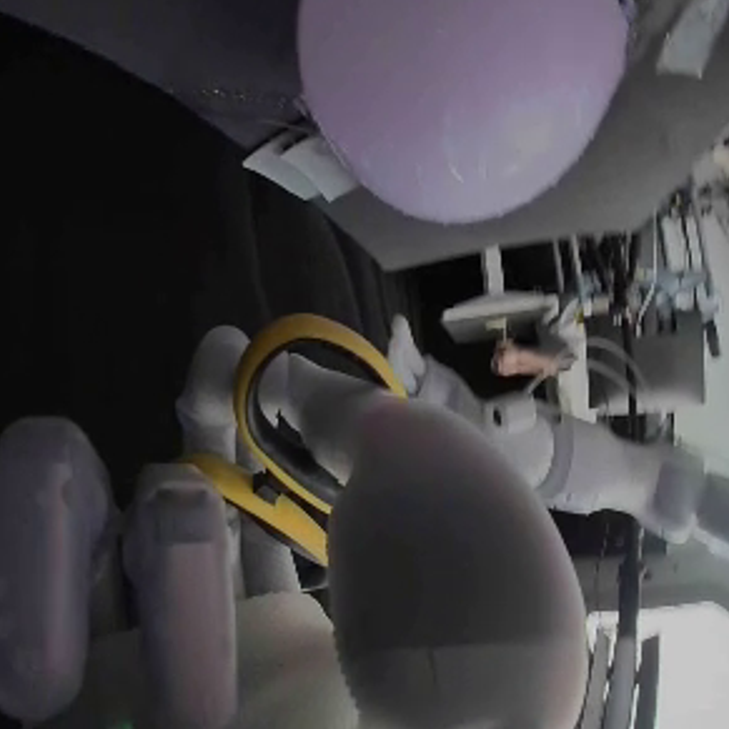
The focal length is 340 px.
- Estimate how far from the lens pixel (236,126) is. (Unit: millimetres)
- 307 mm
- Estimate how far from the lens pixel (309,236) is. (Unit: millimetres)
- 1157 mm
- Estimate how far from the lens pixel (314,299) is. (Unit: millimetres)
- 1127 mm
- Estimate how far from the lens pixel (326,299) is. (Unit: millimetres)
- 1218 mm
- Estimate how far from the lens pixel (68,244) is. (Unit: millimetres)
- 382 mm
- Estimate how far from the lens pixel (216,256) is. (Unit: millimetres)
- 707 mm
